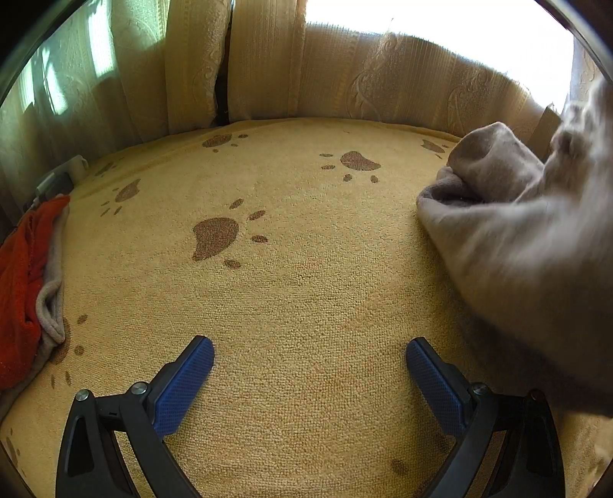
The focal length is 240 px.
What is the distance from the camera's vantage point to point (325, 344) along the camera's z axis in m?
0.12

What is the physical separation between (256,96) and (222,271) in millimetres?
267

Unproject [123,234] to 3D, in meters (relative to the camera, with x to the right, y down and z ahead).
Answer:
(-0.166, -0.031, 0.161)

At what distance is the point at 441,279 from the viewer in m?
0.14

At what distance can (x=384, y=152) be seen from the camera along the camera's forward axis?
239 mm

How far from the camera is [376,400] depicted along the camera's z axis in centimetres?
9.8

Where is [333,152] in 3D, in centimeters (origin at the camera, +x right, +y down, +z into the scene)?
(2.6, -12.6, 23.2)

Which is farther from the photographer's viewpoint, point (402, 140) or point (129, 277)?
point (402, 140)

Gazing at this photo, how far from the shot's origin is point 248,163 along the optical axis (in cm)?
21.7

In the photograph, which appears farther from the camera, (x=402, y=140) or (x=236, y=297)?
(x=402, y=140)

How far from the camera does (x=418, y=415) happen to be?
0.09 metres

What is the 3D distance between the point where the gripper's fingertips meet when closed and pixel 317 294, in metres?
0.02

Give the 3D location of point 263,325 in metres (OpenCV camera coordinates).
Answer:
(-0.024, 0.029, 0.121)

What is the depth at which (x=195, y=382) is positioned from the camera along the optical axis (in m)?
0.09

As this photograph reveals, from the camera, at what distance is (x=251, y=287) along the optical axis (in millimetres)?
135

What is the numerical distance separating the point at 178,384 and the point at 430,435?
11.7 cm

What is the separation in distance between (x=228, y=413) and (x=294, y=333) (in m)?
0.05

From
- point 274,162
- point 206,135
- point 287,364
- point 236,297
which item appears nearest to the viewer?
point 287,364

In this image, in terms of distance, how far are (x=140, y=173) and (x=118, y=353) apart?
231 mm

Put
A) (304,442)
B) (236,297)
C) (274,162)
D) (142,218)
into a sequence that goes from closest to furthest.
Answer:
(304,442)
(236,297)
(142,218)
(274,162)

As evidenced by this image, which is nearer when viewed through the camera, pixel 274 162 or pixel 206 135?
pixel 274 162

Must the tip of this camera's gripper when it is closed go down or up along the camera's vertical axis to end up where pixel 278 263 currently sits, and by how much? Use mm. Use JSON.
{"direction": "up", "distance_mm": 38}

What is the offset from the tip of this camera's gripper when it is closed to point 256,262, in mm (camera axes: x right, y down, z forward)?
(-33, -39, 15)

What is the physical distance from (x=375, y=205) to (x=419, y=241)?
0.153ft

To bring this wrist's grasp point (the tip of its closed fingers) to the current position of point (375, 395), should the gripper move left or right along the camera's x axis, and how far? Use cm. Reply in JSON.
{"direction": "right", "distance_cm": 3.2}

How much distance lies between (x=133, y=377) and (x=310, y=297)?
116 mm

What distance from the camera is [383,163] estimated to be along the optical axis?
0.734 ft
